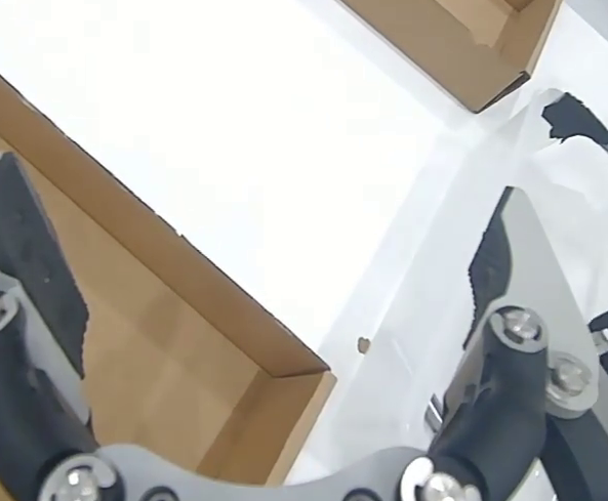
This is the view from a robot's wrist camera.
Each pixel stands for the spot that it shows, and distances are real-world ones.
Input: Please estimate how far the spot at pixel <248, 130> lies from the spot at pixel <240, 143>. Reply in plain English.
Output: Somewhere around 0.6in.
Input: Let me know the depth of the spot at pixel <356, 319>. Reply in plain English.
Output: About 14.2in.
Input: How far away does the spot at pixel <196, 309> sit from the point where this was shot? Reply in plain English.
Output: 11.9in from the camera.
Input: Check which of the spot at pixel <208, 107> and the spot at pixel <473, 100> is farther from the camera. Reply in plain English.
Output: I'd go with the spot at pixel <473, 100>.
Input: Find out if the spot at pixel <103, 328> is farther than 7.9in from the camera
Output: Yes
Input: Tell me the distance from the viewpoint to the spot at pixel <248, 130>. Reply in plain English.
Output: About 14.4in from the camera.
